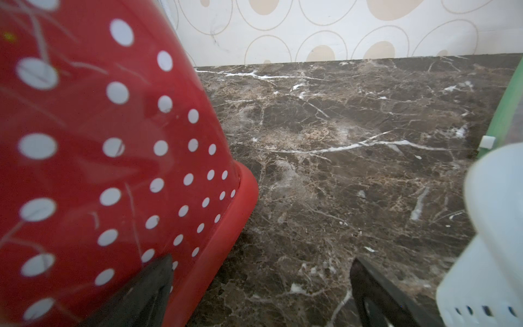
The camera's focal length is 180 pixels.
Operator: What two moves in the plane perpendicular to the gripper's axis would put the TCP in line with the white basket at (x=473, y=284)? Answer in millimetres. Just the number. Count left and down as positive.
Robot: [-139, 32]
